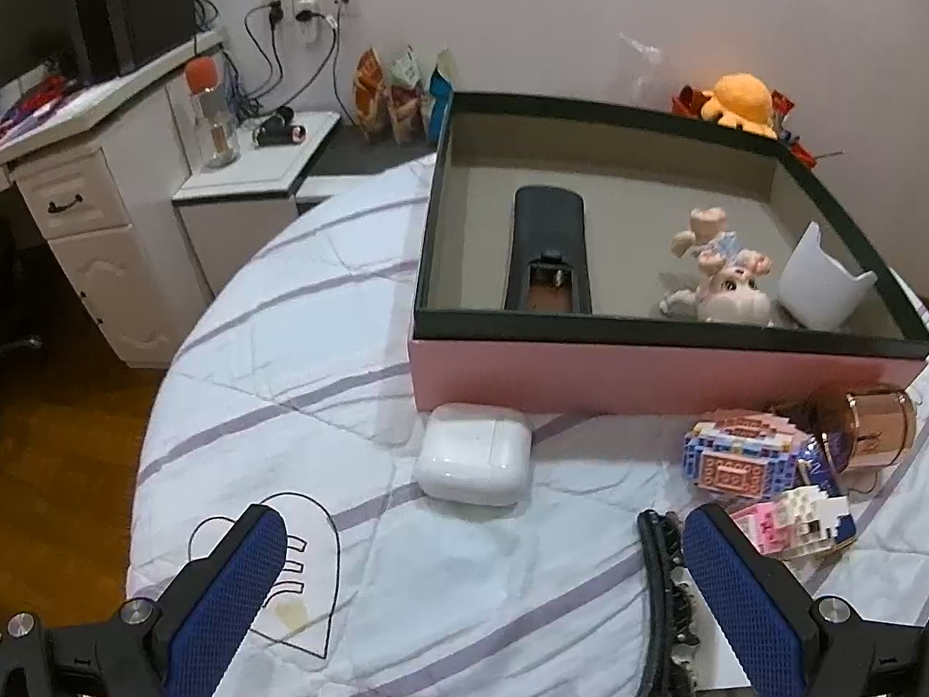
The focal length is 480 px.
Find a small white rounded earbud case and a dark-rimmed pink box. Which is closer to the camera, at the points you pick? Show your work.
Small white rounded earbud case: pixel (476, 449), depth ≈ 18.1 cm
Dark-rimmed pink box: pixel (641, 168), depth ≈ 34.9 cm
Comparison: 18.1 < 34.9
Closer to the camera: small white rounded earbud case
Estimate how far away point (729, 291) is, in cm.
21.6
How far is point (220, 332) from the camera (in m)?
0.234
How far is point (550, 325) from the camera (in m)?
0.173
